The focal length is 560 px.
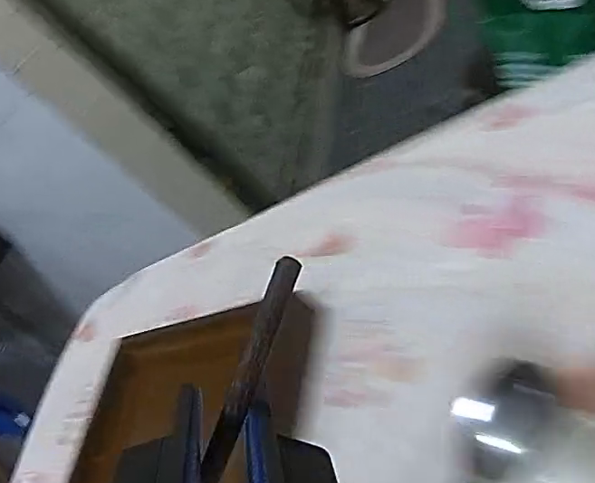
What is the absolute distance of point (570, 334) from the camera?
0.227 meters

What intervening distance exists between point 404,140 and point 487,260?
112.1 cm

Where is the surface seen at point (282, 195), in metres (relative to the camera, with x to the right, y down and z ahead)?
(-0.036, -0.110, 1.339)

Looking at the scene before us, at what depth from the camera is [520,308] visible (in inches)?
9.94

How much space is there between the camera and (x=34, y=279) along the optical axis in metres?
1.201

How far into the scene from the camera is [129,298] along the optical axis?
1.656 feet

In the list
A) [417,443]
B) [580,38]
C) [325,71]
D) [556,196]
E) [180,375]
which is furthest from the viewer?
[325,71]

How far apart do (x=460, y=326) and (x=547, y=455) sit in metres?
0.085

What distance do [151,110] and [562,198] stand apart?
91.8 cm

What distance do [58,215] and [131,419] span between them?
2.435 feet

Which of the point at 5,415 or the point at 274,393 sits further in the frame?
the point at 5,415

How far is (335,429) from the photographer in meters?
0.277

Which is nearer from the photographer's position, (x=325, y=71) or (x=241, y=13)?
(x=241, y=13)

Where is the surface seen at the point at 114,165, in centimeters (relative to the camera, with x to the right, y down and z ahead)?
(-30.1, -12.7, 88.4)

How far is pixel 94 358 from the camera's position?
480 millimetres

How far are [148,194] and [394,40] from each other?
114.4 cm

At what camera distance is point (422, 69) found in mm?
1517

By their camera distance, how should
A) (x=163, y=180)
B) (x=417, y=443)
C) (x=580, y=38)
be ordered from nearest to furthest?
(x=417, y=443) < (x=580, y=38) < (x=163, y=180)

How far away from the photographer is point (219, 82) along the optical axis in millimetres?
1281

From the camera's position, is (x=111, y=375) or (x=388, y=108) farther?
(x=388, y=108)

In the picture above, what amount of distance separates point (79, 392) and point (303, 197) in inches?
10.37

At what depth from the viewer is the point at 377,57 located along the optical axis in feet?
5.657

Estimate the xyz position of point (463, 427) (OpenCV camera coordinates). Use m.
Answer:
(0.076, 0.082, 0.231)
